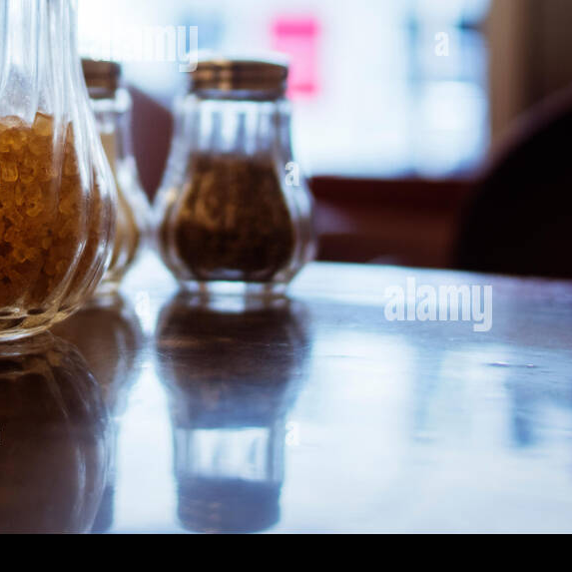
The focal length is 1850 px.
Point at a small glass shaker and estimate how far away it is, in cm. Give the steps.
Location: (235, 182)
Edges: (235, 59), (235, 286)
Apparent size = 286 - 59 = 227 px
Physical size: about 7.1 cm
Distance = focal length * physical size / apparent size = 1850 * 7.1 / 227 = 57.9 cm
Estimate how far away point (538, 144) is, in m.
0.77
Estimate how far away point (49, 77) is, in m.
0.50
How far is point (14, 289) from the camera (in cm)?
46.7
